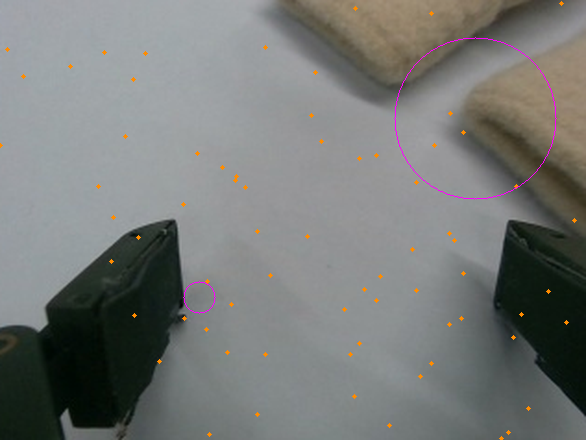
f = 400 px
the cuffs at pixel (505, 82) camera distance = 11.5 centimetres
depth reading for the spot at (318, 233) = 11.4 centimetres
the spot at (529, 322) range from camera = 7.8 centimetres
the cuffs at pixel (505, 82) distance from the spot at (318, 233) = 7.0 centimetres
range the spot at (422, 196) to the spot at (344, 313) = 4.3 centimetres
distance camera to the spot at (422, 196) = 11.9 centimetres
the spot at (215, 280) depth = 10.9 centimetres
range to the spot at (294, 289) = 10.7 centimetres
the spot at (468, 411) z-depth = 9.2 centimetres
